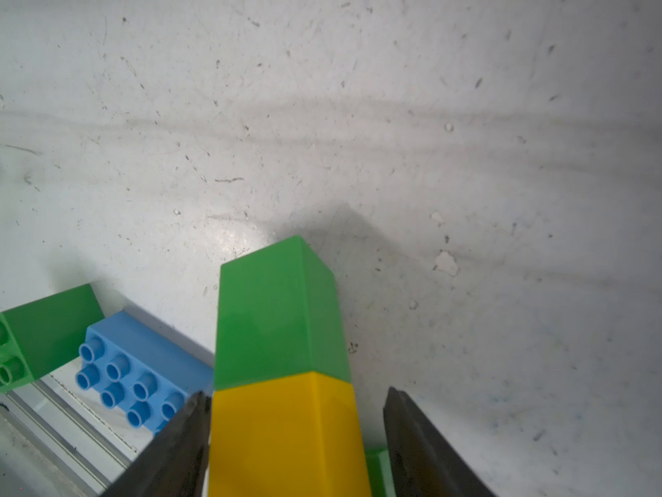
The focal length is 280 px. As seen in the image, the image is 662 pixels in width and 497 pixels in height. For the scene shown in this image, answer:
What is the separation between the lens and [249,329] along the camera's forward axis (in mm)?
81

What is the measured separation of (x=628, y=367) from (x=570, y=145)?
6.9cm

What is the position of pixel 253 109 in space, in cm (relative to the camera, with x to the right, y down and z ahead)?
(-3.1, -5.1, 10.6)

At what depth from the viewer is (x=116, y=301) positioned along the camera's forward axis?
5.39 inches

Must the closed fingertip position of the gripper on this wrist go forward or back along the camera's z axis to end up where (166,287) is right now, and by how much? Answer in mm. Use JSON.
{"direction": "forward", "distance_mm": 35}

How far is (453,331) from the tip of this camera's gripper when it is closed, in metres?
0.061

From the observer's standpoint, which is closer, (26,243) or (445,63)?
(445,63)

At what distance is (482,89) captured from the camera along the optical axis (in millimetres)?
93

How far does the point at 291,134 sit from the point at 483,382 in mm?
112

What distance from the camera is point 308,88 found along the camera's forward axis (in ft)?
0.332

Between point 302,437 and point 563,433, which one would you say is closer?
point 302,437

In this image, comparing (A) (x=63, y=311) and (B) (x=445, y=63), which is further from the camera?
(A) (x=63, y=311)

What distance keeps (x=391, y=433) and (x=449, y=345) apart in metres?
0.036

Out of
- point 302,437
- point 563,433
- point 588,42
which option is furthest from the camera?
point 563,433

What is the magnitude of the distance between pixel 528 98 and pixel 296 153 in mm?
75

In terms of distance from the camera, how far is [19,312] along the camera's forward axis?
108 millimetres

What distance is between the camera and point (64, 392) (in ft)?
0.527

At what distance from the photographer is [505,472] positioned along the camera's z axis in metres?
0.114

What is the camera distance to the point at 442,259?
0.104m

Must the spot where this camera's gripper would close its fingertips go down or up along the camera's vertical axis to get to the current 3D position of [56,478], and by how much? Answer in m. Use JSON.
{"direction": "down", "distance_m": 0.102}

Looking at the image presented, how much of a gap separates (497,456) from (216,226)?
0.141 m

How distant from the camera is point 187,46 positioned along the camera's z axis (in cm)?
10.6

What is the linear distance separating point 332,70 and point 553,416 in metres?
0.138

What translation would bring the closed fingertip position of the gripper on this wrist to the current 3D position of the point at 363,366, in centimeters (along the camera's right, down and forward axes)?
(2.3, -0.5, 2.3)

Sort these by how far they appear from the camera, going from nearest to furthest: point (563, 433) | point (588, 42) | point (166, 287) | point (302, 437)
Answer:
point (302, 437) → point (588, 42) → point (563, 433) → point (166, 287)

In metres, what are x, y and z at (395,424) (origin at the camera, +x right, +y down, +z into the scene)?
(0.020, 0.053, 0.093)

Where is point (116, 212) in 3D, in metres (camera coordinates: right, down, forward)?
(-0.107, -0.017, 0.127)
